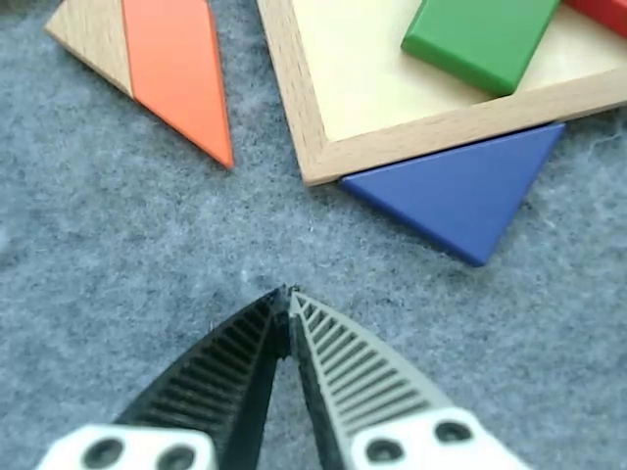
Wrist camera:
> What is the distance between the camera and the dark blue triangle located at (460, 191) (cm)? Round it. Answer in a sentence.
The distance between the lens and the dark blue triangle located at (460, 191) is 12 centimeters.
> What depth would a depth sensor at the camera report for the spot at (514, 300) (cm)? Round it. Answer in a sentence.
The spot at (514, 300) lies at roughly 13 centimeters from the camera.
> Say the depth of the spot at (133, 291). Report lengths in cm. Round it. Answer in a sentence.
From the viewpoint of this photo, the spot at (133, 291) is 13 centimeters away.
> Say the depth of the spot at (316, 409). Report lengths in cm. Round it. Answer in a sentence.
The picture puts the spot at (316, 409) at a depth of 9 centimeters.
> Distance of the spot at (50, 42) from the lens (cm)? Round it. Answer in a sentence.
In camera coordinates, the spot at (50, 42) has a depth of 14 centimeters.
> Depth estimate for the spot at (426, 110), please. Report lengths in cm. Round it. Answer in a sentence.
Measured from the camera, the spot at (426, 110) is 13 centimeters away.
> The spot at (534, 237) is how far from the camera (cm)? Round it. Answer in a sentence.
The distance between the lens and the spot at (534, 237) is 13 centimeters.
